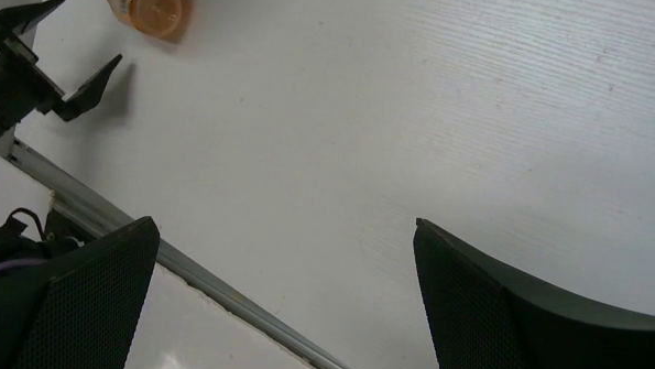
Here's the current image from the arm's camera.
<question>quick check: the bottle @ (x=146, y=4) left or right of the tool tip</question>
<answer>Should be left.</answer>
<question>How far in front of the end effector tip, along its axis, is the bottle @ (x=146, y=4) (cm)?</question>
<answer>Approximately 37.7 cm.</answer>
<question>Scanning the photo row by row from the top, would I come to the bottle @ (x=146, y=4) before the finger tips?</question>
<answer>Yes.</answer>
